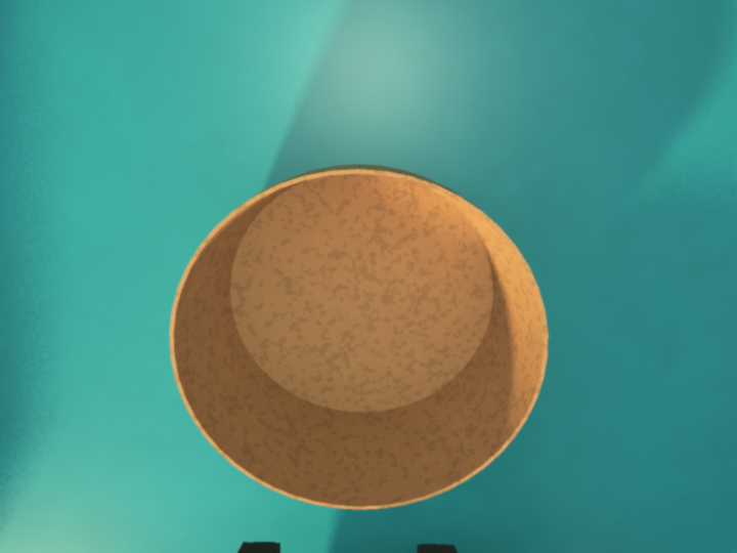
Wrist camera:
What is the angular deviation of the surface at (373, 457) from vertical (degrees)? 12
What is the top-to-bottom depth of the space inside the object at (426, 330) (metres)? 0.041
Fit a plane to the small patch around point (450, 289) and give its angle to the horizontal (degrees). 0
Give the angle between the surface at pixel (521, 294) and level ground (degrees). 79
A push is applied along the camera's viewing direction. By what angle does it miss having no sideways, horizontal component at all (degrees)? 21
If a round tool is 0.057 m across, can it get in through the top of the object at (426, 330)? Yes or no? yes
